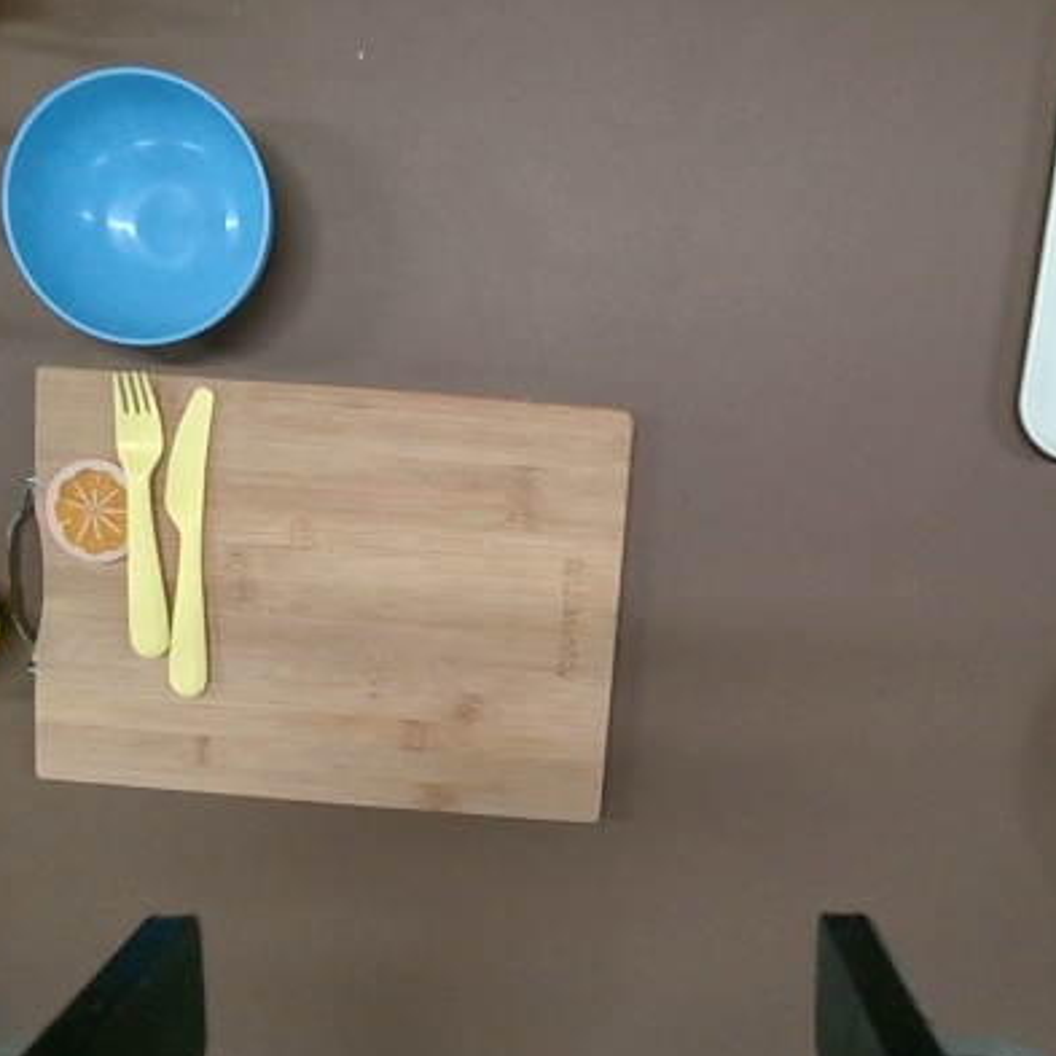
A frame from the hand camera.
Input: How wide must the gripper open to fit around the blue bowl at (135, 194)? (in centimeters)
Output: Looks like 13.1 cm.
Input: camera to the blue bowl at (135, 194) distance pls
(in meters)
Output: Maybe 0.552 m.
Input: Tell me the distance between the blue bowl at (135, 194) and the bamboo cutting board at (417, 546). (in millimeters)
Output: They're about 240 mm apart.
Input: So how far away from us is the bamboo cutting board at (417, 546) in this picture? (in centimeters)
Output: It's 58.0 cm away.
